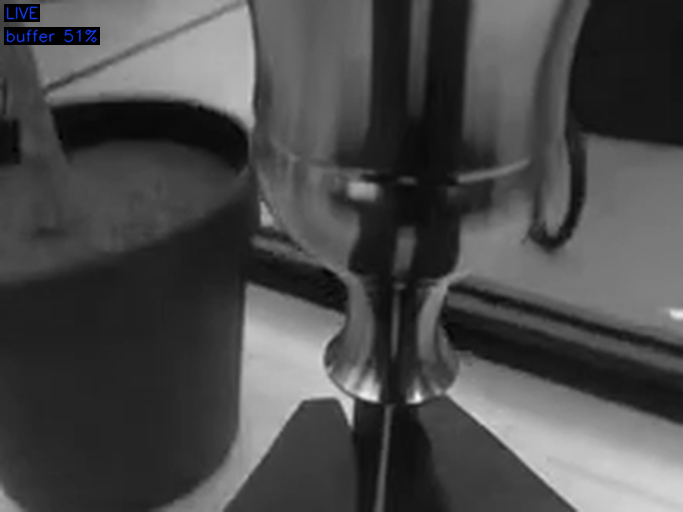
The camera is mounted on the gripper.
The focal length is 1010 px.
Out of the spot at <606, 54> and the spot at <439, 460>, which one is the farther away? spot at <606, 54>
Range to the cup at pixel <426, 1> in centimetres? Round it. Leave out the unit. 8
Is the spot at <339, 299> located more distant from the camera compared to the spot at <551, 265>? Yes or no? No.
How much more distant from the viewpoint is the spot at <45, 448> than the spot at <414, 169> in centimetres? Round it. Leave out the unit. 19
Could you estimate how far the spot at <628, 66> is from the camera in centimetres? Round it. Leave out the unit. 251
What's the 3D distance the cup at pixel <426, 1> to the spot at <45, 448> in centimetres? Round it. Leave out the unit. 22
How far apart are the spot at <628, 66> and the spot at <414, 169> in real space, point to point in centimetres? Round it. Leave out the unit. 256
